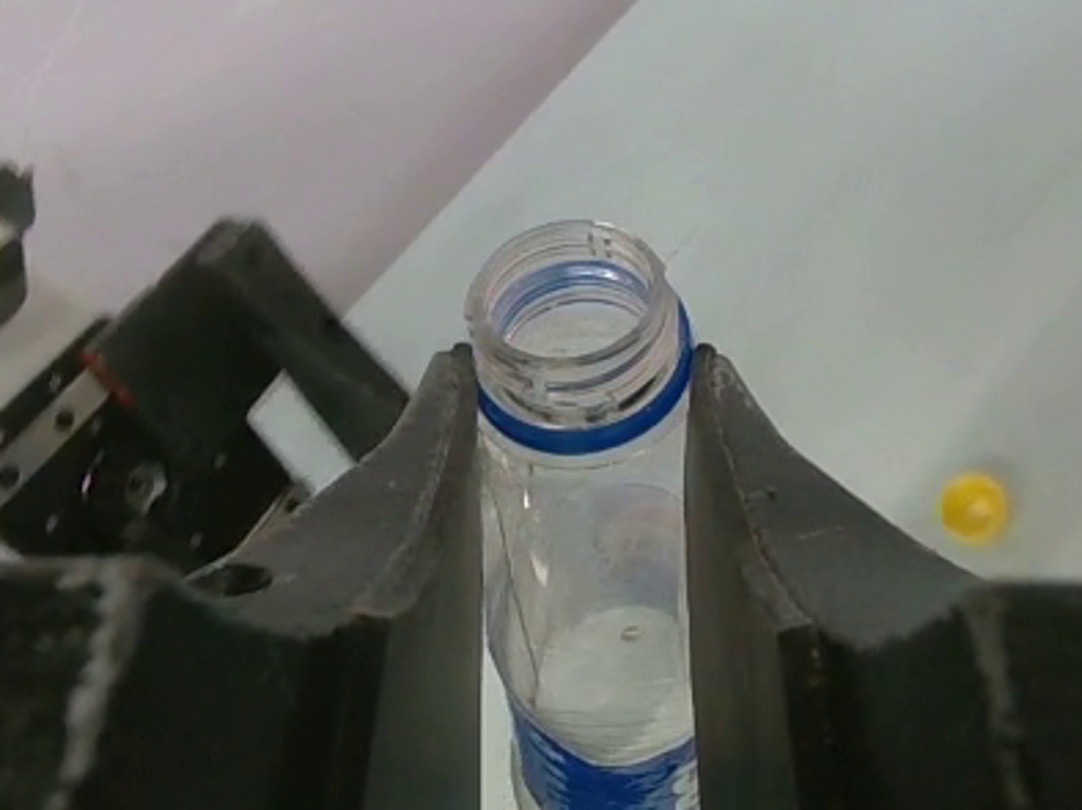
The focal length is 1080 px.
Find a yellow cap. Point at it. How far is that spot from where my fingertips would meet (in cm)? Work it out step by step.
Where the fingertips would meet: pixel (593, 378), depth ≈ 14.9 cm
Yellow cap: pixel (973, 506), depth ≈ 47.3 cm
Forward = object depth − fingertip depth = 47.3 − 14.9 = 32.4 cm
Right of the fingertips ≈ 16.5 cm
Down from the fingertips ≈ 9.4 cm
Distance = √(forward² + right² + down²) = √(32.4² + 16.5² + 9.4²) = 37.6 cm
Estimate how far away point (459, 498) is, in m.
0.094
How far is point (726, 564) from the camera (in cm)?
8.5
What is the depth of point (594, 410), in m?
0.133
